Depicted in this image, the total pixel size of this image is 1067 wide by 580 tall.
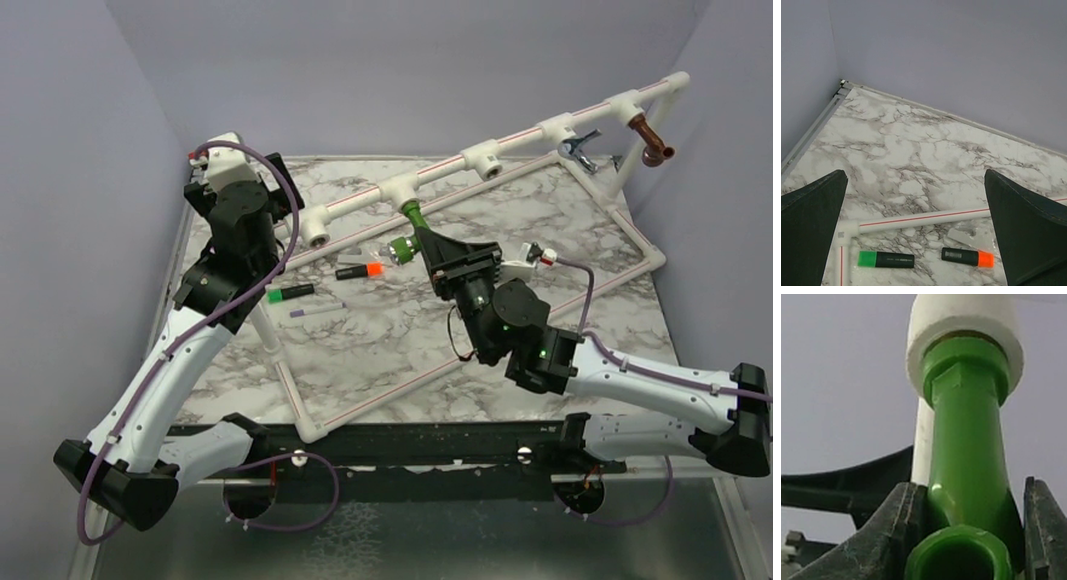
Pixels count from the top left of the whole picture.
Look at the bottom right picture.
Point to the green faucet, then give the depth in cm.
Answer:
(965, 435), 14.2 cm

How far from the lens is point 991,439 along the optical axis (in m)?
0.14

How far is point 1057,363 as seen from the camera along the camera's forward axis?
85.0 cm

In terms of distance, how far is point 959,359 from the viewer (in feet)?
0.54

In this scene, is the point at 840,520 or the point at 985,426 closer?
the point at 985,426

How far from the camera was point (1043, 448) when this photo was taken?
790 mm

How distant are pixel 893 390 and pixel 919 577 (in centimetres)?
72.0

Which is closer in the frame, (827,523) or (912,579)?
(912,579)

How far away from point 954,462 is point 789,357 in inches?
29.19

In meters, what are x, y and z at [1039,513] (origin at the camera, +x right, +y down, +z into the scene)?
(0.024, 0.016, 0.115)

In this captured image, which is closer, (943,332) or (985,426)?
(985,426)

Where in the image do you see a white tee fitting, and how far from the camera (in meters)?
(965, 314), 0.167 meters

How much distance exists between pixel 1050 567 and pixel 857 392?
29.40 inches

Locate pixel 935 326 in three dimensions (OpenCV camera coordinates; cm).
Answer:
(0.4, -3.3, 16.8)

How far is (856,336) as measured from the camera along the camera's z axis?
859mm

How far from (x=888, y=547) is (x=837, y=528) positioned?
25.37 inches

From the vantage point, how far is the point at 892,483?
1.159 feet

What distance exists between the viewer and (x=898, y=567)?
3.97 inches

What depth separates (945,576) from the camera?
0.11 meters
